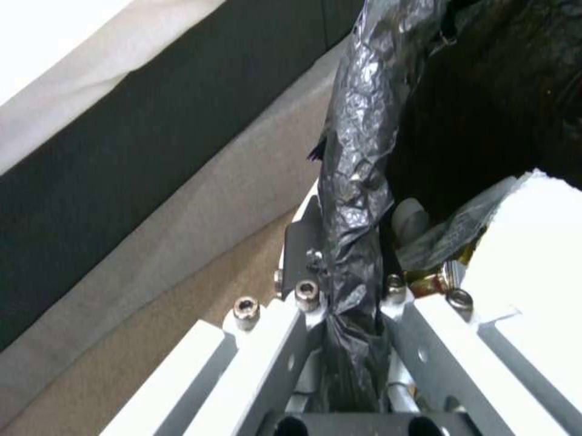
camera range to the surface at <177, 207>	0.420 meters.
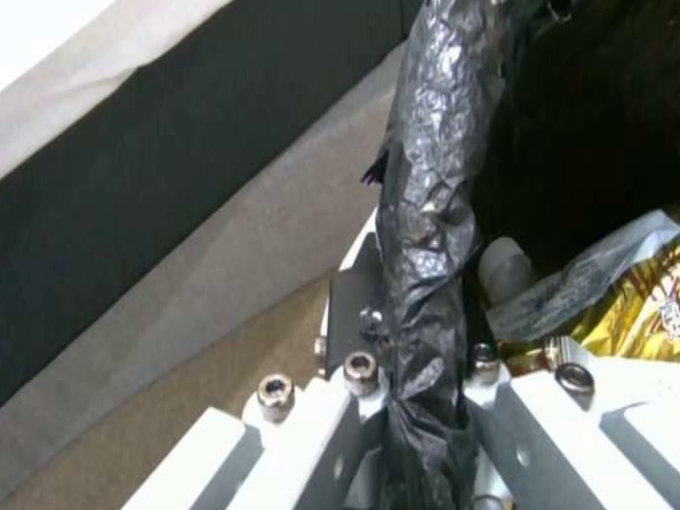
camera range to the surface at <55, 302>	0.324 meters.
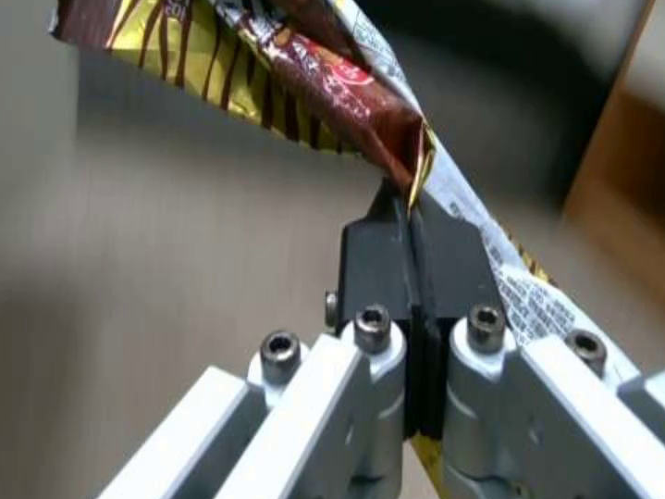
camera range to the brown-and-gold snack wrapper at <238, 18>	0.132 meters.
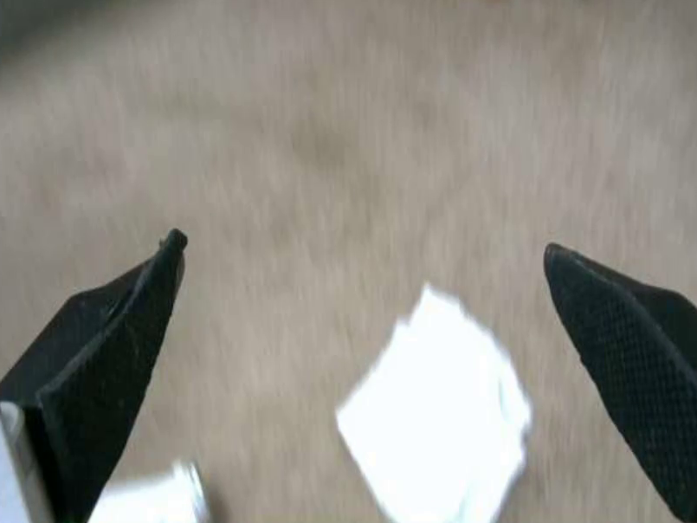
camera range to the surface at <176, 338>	0.327 meters.
